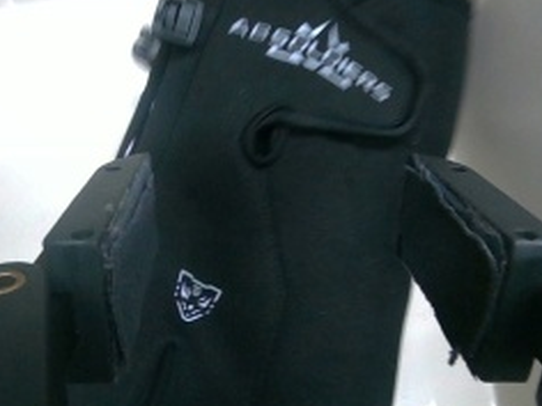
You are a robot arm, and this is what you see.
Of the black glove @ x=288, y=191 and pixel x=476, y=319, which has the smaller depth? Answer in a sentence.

Pixel x=476, y=319 is nearer.

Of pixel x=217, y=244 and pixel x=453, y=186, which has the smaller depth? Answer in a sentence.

Pixel x=453, y=186 is nearer.

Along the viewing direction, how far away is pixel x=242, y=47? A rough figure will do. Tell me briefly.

Estimated at 0.15 m.

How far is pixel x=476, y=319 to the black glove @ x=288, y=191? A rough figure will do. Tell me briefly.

~0.07 m

